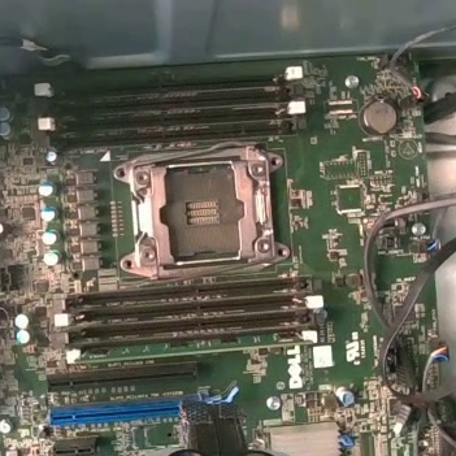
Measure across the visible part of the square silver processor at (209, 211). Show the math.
Actual size ~ 8.3 cm
Edges: (134, 217), (270, 207)
Size in pixels = sqrt((270 - 134)**2 + (217 - 207)**2) = 136 px
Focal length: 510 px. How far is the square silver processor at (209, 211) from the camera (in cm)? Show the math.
Depth = focal length * actual size / size in pixels = 510 * 8.3 / 136 = 31.1 cm
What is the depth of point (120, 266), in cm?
31.4
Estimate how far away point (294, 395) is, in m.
0.317
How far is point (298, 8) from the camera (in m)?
0.245
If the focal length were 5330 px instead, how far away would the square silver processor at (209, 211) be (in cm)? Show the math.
Depth = focal length * actual size / size in pixels = 5330 * 8.3 / 136 = 325.3 cm
